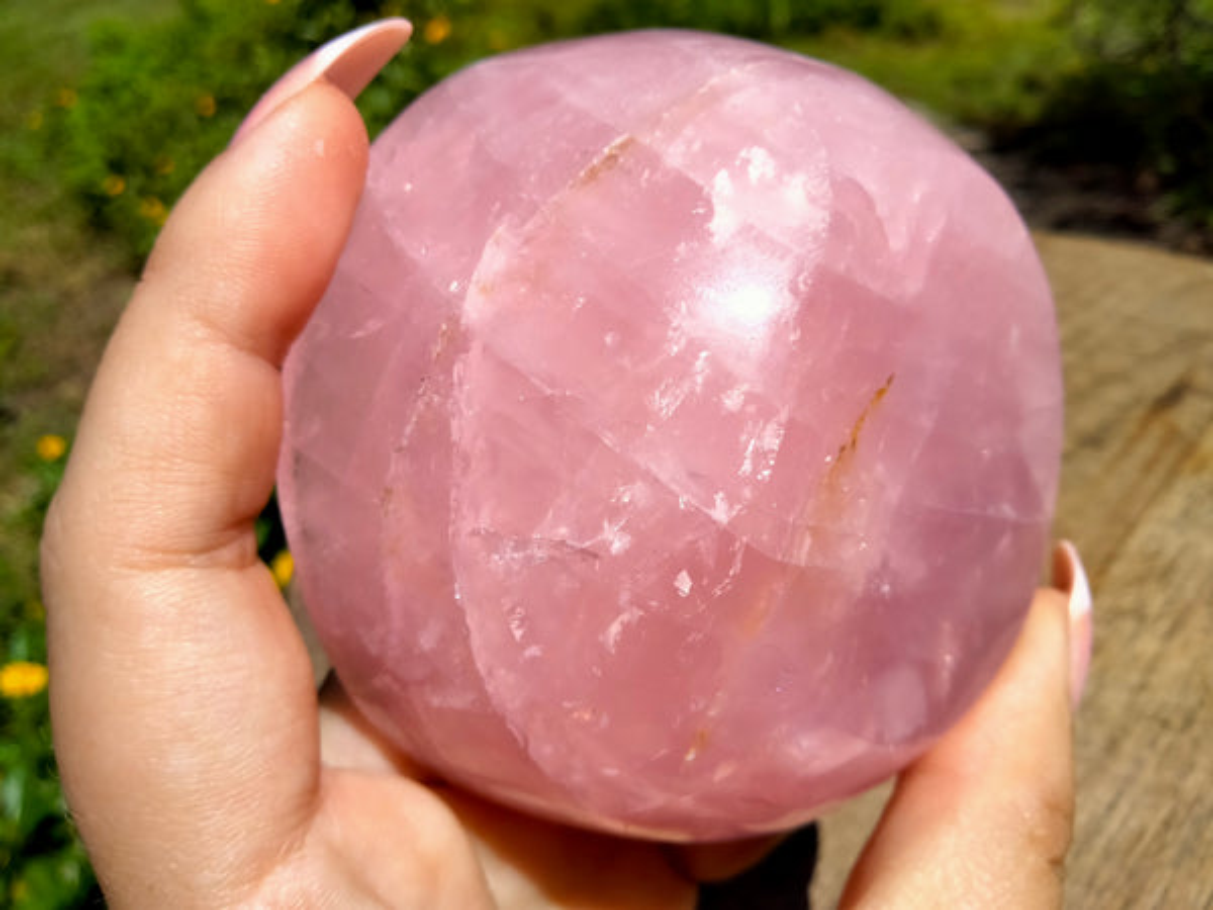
width of the pink crystal ball in scene:
9.0 centimeters
depth of the pink crystal ball:
18.7 centimeters
